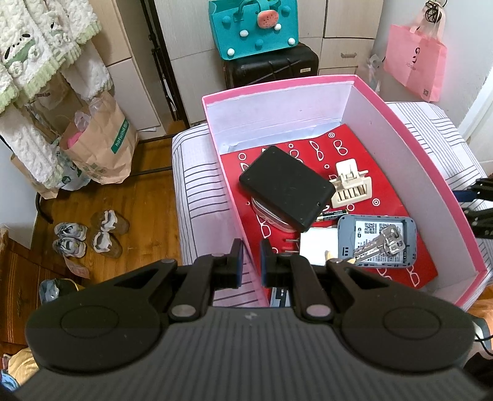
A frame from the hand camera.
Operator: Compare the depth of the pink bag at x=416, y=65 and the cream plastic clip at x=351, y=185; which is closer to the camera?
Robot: Looks like the cream plastic clip.
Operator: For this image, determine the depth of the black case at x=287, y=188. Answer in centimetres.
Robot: Maybe 23.2 cm.
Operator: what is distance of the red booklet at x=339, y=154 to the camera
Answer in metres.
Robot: Looks like 0.298 m.
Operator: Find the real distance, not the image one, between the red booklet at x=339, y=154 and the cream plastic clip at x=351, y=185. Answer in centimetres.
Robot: I'd say 7.8 cm.
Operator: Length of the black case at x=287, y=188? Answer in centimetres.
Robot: 8.9 cm or so.
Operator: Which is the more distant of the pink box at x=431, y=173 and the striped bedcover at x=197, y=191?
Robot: Looks like the striped bedcover.
